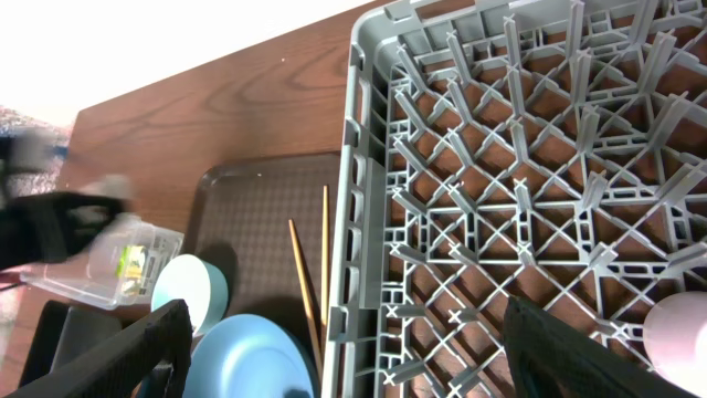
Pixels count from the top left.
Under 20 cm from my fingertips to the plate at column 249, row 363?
No
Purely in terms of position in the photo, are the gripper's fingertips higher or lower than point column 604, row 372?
Higher
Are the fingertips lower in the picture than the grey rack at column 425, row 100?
Yes
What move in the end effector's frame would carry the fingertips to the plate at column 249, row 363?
Left by 13.1 cm / down by 31.2 cm / forward by 25.5 cm
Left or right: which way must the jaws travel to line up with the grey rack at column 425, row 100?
Right
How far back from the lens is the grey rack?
~44.1 cm
